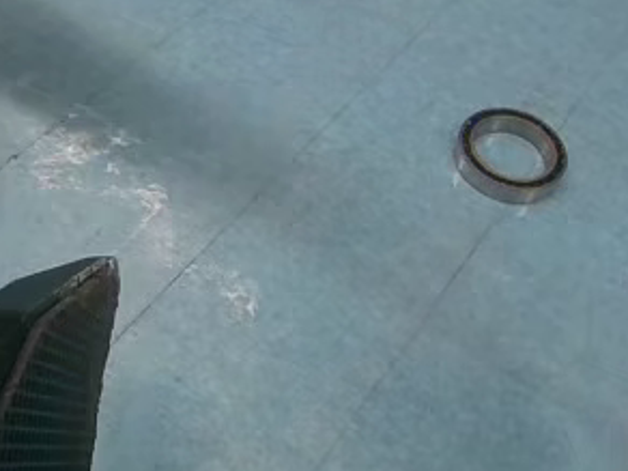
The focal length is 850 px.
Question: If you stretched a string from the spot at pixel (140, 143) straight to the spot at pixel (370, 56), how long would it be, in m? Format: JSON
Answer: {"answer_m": 0.054}

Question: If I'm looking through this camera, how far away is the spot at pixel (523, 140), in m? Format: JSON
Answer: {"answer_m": 0.172}

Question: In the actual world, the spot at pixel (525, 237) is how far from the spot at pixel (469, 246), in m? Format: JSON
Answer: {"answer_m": 0.011}

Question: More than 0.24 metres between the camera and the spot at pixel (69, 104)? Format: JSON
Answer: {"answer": false}

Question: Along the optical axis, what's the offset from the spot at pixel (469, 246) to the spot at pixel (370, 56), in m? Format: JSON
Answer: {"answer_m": 0.024}

